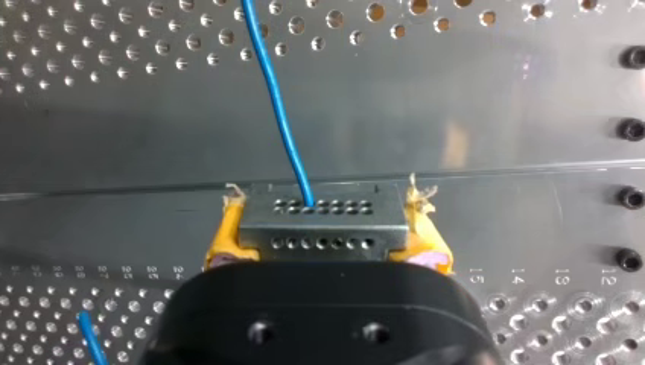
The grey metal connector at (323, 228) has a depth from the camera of 0.113 m.
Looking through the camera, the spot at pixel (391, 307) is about 0.078 m away.
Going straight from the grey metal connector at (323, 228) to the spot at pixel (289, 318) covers 0.039 m.
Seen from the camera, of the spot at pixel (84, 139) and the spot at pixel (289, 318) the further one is the spot at pixel (84, 139).
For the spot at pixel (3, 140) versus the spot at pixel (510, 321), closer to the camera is the spot at pixel (510, 321).
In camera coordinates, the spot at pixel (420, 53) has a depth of 0.221 m.
